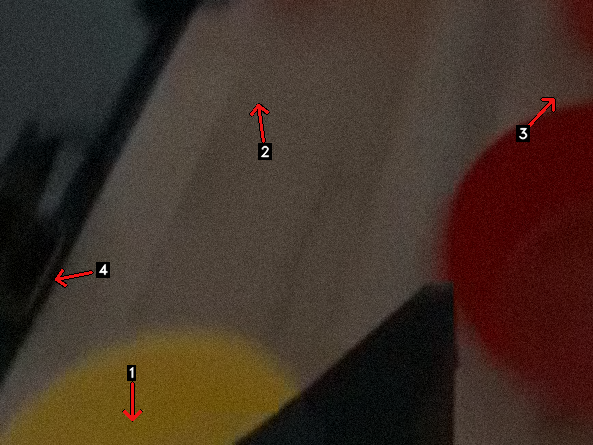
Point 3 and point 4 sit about 23.2 cm from each other.
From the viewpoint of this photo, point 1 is 32.9 cm away.
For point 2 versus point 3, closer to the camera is point 3.
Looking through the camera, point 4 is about 41.3 cm away.
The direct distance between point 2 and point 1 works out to 16.9 cm.
